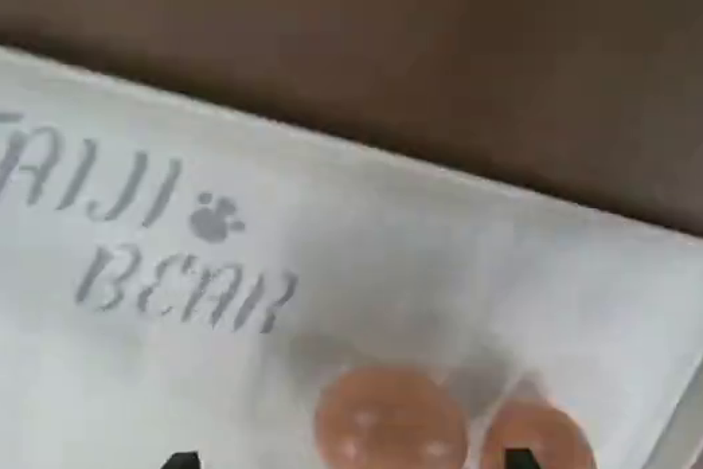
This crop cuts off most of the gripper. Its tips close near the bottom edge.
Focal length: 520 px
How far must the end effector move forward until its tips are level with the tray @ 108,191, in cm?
0.6 cm.

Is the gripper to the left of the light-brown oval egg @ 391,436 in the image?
Yes.

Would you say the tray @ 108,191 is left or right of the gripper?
Left.

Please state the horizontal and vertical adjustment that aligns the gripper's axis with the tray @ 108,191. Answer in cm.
Left by 7.4 cm, up by 7.8 cm.

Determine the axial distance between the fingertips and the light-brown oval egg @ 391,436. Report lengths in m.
0.007 m.

